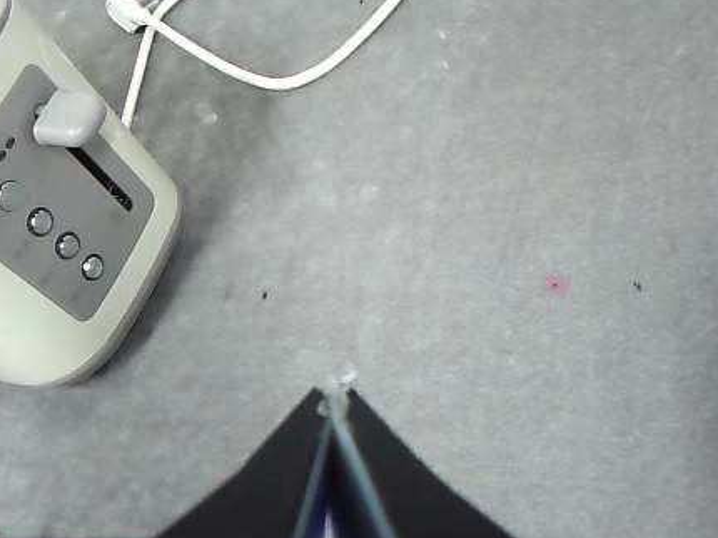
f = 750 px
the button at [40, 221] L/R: Left.
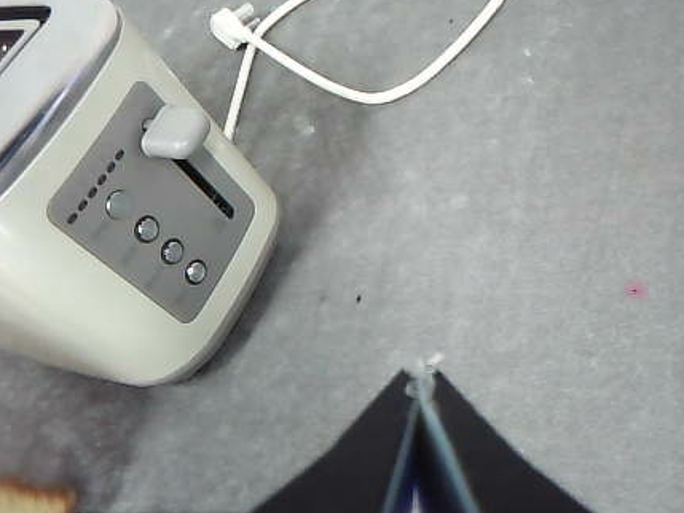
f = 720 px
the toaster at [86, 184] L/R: Left.
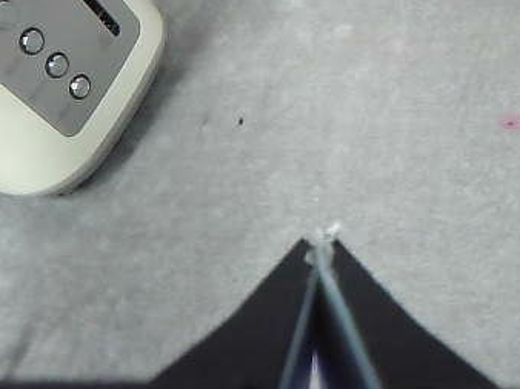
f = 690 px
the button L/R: Left.
